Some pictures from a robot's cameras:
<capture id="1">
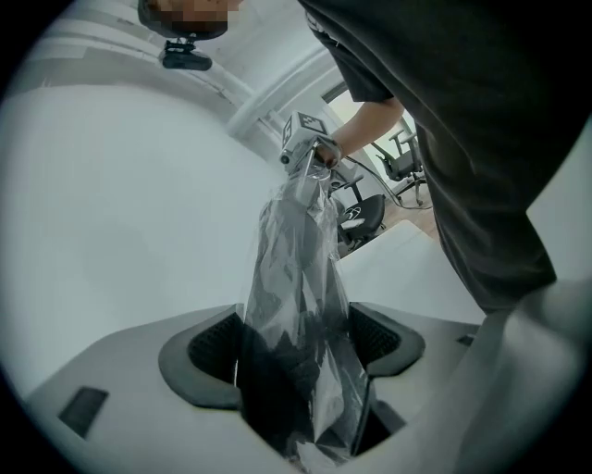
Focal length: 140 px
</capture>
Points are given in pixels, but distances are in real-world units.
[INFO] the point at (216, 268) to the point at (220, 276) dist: 0.1 feet
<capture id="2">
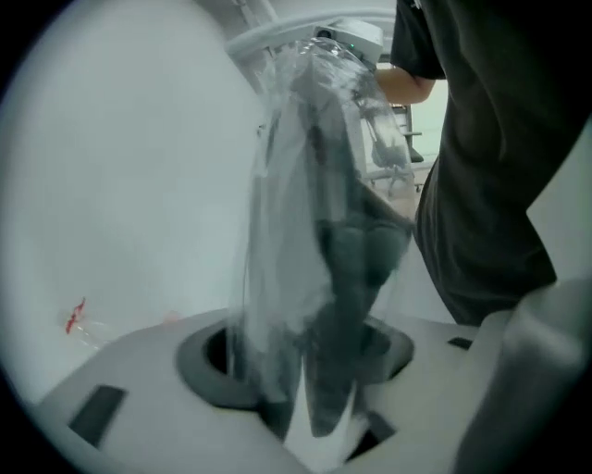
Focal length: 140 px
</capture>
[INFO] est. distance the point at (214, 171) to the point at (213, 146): 0.4 feet
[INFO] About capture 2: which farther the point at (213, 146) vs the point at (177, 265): the point at (213, 146)
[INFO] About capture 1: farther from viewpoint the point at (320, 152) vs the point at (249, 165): the point at (249, 165)
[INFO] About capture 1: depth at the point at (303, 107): 5.1 feet
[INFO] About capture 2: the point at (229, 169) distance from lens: 2.0 feet
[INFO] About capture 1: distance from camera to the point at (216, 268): 1.5 feet
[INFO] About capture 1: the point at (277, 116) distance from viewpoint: 4.9 feet
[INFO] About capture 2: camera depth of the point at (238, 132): 2.4 feet
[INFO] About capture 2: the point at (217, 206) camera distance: 1.7 feet
